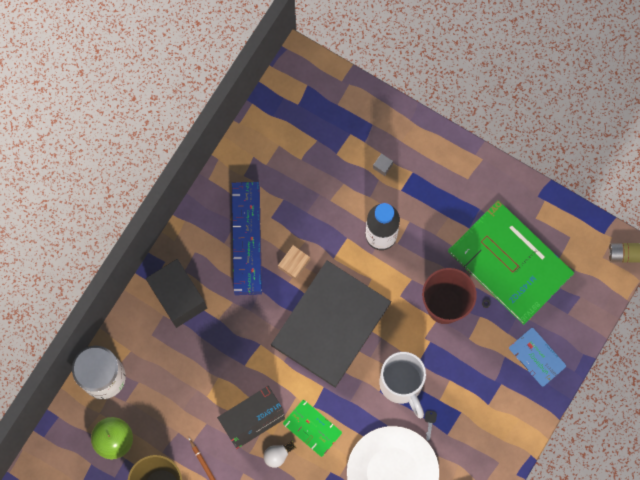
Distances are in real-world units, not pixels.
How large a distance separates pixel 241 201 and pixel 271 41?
0.272 meters

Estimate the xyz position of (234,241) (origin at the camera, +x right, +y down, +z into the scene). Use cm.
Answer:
(-14.3, 0.2, 281.0)

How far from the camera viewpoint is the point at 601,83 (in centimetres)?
368.8

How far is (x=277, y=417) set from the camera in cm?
269.5

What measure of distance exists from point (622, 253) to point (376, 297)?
16.37 inches

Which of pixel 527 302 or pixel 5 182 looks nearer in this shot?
pixel 527 302

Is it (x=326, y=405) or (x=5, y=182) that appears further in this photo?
(x=5, y=182)

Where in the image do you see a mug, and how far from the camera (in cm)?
[403,380], 278.8 cm

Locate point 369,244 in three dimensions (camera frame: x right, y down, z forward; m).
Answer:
(0.083, 0.008, 2.836)

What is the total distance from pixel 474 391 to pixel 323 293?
298 mm

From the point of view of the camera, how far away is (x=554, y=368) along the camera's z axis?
2.794 metres

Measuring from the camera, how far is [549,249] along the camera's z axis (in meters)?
2.822

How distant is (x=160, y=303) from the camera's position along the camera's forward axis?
2.821 meters

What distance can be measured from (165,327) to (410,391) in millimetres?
422

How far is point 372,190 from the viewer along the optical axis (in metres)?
2.860

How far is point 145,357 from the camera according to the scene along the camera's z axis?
110.34 inches

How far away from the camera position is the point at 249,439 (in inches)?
108.13

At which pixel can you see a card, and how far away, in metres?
(312, 428), 2.775 metres
